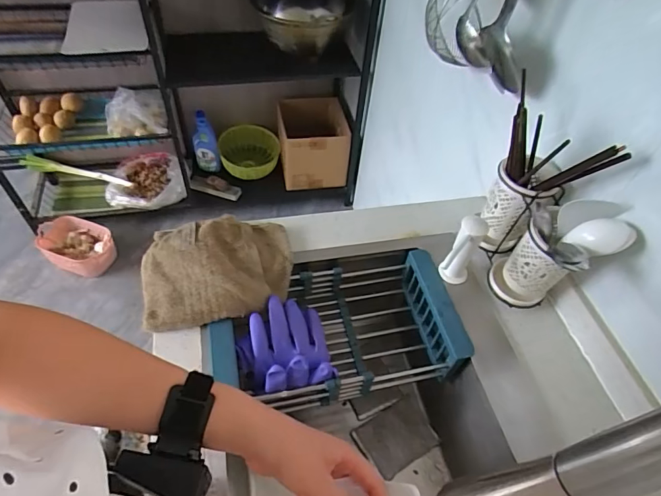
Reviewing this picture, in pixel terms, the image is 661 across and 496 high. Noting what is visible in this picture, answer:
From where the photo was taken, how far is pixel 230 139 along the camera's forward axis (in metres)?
1.828

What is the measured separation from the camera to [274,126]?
68.83 inches

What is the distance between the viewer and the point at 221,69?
1.456 metres

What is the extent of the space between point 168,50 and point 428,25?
1021 millimetres

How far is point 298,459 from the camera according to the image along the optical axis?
1.132 feet

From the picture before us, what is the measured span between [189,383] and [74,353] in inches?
3.57

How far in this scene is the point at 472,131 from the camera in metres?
1.301

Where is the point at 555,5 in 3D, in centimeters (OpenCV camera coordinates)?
(31.7, -34.1, 60.9)

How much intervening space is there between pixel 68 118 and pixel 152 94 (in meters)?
0.284

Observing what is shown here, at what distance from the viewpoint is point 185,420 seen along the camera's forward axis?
1.122 ft

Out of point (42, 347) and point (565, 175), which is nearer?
point (42, 347)

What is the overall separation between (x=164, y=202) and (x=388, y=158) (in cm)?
82.5

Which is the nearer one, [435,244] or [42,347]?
[42,347]

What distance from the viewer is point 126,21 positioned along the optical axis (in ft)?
4.454

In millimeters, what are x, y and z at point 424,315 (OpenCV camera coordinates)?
(150, 107, 691)

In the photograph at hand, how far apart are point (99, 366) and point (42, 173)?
164.7cm

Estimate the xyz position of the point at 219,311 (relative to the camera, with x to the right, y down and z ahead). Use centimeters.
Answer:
(-15.2, 8.8, 59.4)

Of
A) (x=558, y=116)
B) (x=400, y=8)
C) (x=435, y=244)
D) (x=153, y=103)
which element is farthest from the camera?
(x=153, y=103)

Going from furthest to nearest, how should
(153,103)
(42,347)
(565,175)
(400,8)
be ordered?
(153,103) > (400,8) > (565,175) > (42,347)

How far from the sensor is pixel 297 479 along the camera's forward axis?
337 millimetres

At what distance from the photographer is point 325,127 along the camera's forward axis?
5.503ft

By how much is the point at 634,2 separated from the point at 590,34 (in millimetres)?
57

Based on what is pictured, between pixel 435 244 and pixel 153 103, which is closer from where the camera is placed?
pixel 435 244
